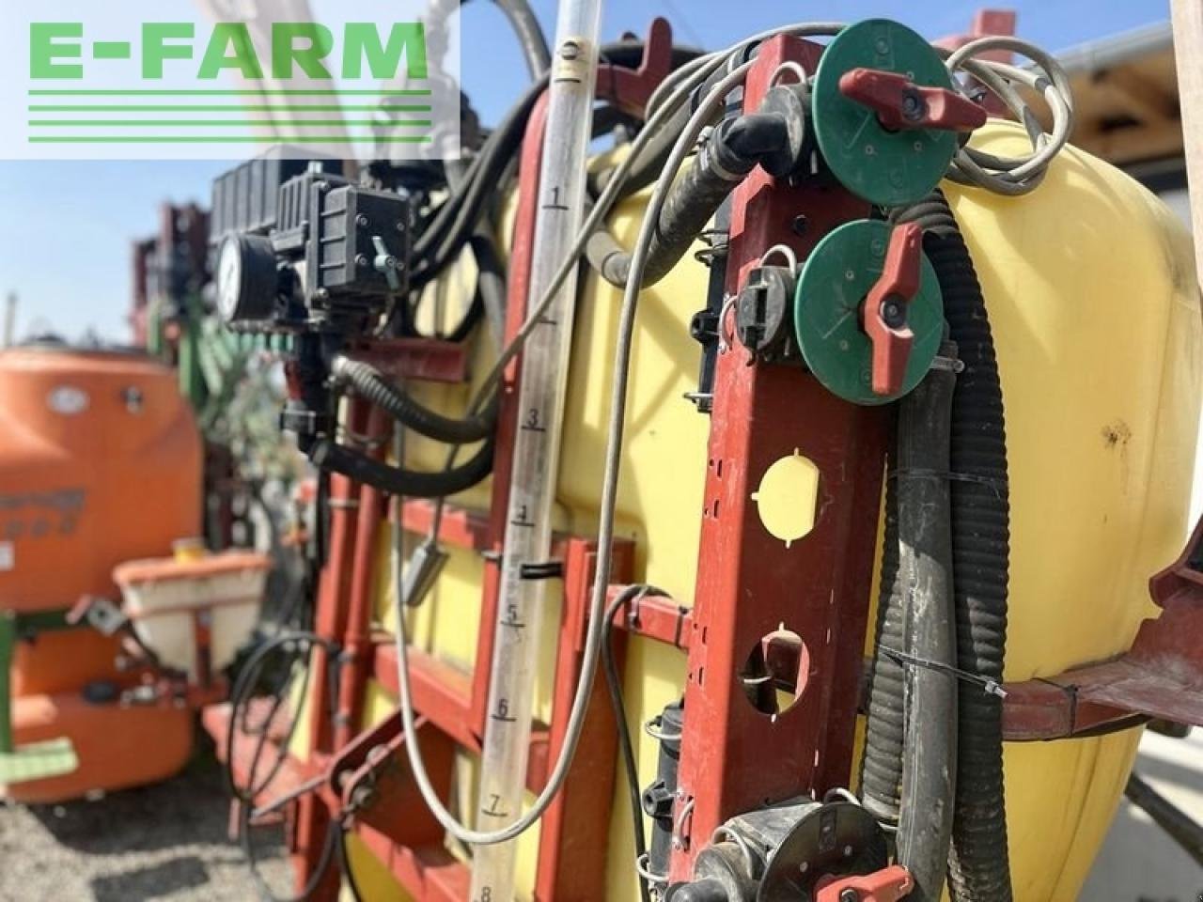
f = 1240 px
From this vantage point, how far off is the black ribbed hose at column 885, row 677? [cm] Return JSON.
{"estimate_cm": 107.7}
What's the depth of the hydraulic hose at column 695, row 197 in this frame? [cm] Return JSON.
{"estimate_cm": 110.1}
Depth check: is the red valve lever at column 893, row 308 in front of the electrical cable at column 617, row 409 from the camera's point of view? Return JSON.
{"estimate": true}
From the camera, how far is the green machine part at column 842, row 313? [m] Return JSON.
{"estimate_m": 1.010}
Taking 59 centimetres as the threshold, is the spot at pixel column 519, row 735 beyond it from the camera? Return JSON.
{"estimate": true}
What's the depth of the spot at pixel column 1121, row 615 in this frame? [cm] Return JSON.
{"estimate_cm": 124.8}
